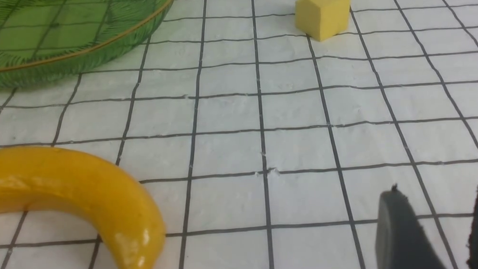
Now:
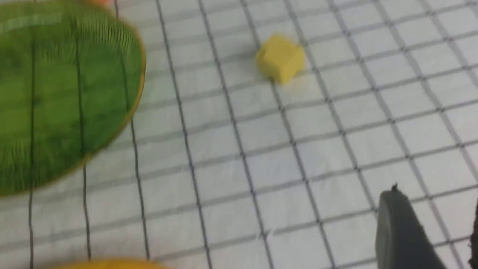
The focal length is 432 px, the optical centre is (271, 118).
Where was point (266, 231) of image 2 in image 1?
[268, 170]
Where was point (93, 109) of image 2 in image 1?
[108, 38]
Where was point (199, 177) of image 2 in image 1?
[202, 107]
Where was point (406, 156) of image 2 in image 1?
[459, 117]
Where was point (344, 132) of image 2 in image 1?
[383, 87]
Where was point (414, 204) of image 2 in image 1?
[469, 167]
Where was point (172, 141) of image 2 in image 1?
[183, 72]
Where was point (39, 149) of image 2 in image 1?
[38, 62]
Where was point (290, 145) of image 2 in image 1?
[317, 92]
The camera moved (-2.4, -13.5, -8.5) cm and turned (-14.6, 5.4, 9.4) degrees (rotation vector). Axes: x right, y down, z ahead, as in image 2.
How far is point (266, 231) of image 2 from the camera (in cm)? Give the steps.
Same point in image 1: (268, 170)
Lens distortion: small
With the camera's turn undone = (268, 170) rotated by (14.6, -5.4, -9.4) degrees = (227, 63)
Parallax in y = 63 - 231 = -168 px
Pixels from centre = 63 - 118 = -55 px
Depth = (focal length * move down - pixels from centre * move ahead) / parallax = (432 * (-13.5) - (-55) * (-8.5)) / (-168) = (-5832 - 467.5) / (-168) = -6299.5 / (-168) = 37.5 cm
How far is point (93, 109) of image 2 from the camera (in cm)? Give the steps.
Same point in image 1: (108, 38)
Lens distortion: small
With the camera's turn undone = (108, 38) rotated by (14.6, -5.4, -9.4) degrees = (22, -54)
Parallax in y = -54 - 109 = -163 px
Pixels from centre = -54 - 118 = -172 px
Depth = (focal length * move down - pixels from centre * move ahead) / parallax = (432 * (-13.5) - (-172) * (-8.5)) / (-163) = (-5832 - 1462) / (-163) = -7294 / (-163) = 44.7 cm
